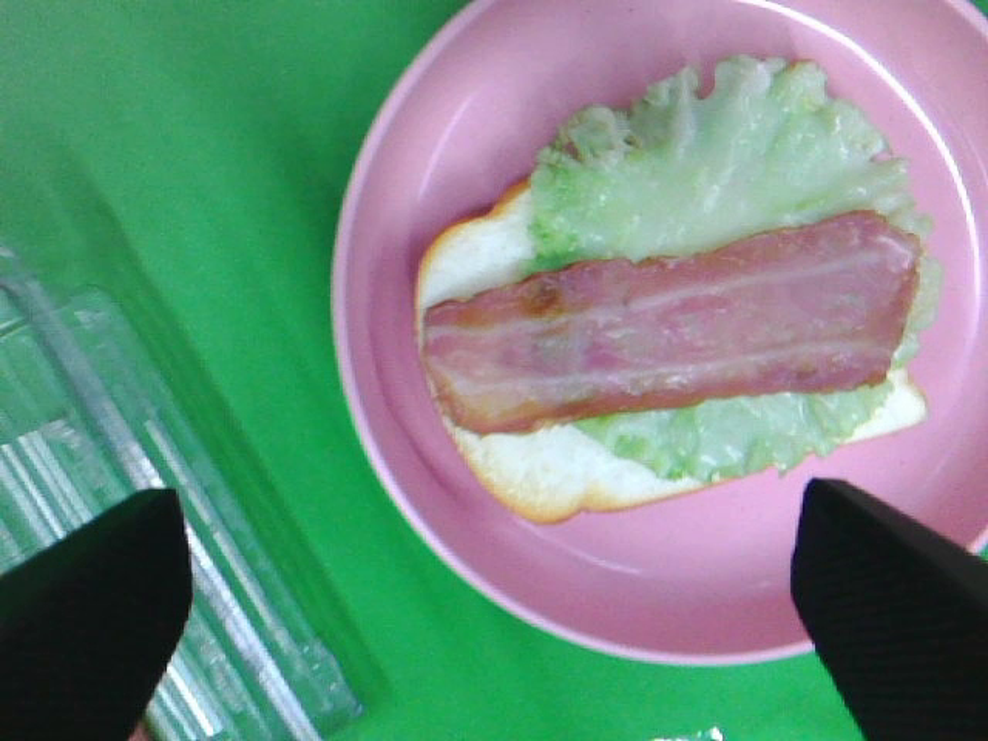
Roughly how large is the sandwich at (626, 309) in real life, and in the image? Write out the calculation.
True size ≈ 14.3 cm
Edges: (429, 382), (915, 204)
Size in pixels = √((915 − 429)² + (382 − 204)²) = 518 px
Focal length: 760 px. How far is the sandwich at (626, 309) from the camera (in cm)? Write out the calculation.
Depth = focal length × true size ÷ size in pixels = 760 × 14.3 ÷ 518 = 21.0 cm
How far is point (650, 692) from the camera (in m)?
0.268
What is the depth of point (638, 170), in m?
0.210
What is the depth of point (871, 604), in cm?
10.1
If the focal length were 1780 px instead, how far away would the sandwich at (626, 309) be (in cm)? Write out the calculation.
Depth = focal length × true size ÷ size in pixels = 1780 × 14.3 ÷ 518 = 49.1 cm
